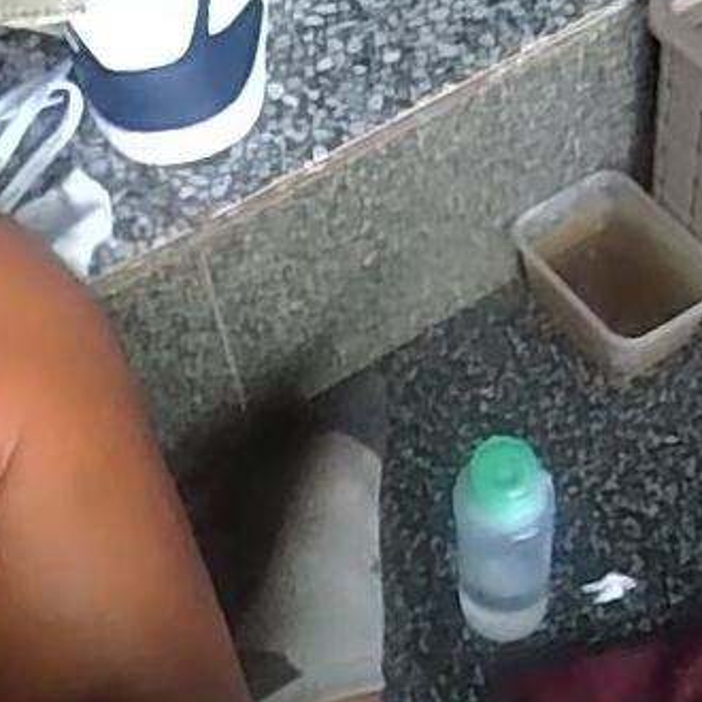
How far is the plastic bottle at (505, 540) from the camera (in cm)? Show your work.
Edge pixels: (501, 435), (501, 644)
Actual span ≈ 9.5 cm
Span in pixels = 644 - 435 = 209 px
Focal length ≈ 1250 px
Distance from the camera = focal length * actual span / span in pixels = 1250 * 9.5 / 209 = 56.8 cm
